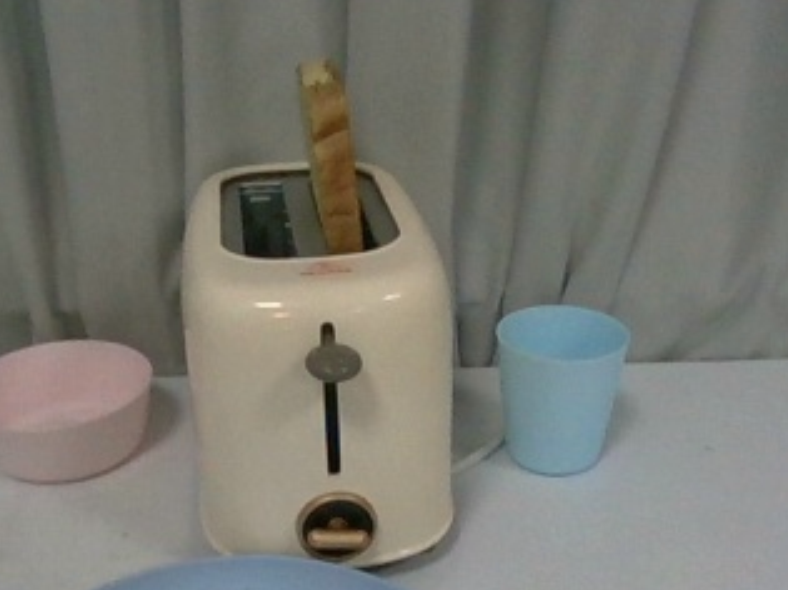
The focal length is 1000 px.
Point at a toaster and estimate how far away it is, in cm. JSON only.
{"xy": [316, 348], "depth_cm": 43.6}
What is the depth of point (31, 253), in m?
0.639
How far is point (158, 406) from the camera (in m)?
0.677
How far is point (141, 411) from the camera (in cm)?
61.8
